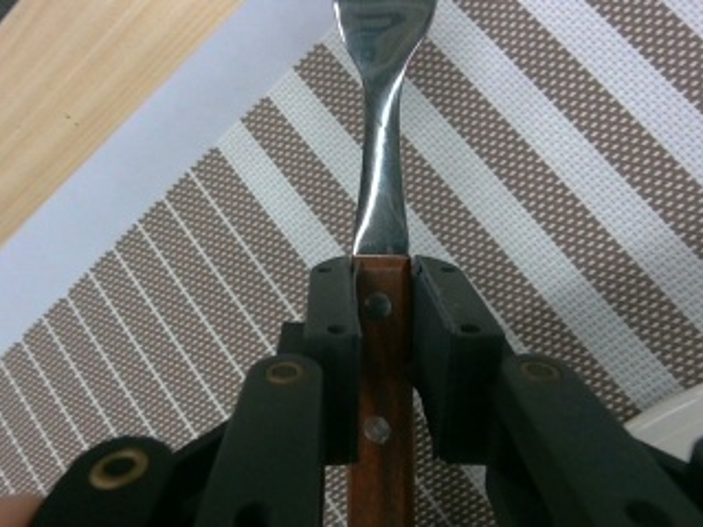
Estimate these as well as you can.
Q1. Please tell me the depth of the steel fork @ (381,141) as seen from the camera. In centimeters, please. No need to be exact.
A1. 10cm.

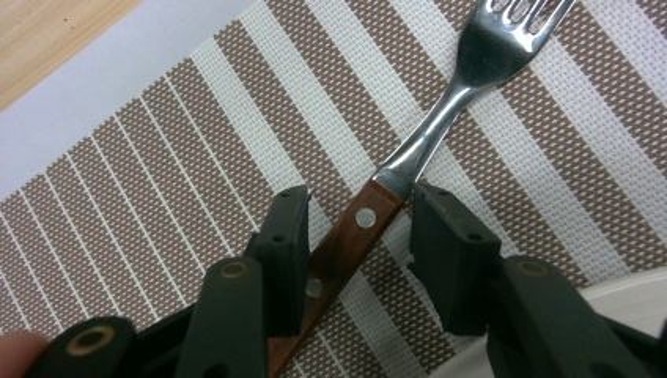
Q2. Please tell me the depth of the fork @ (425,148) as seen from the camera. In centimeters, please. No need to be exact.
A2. 11cm.

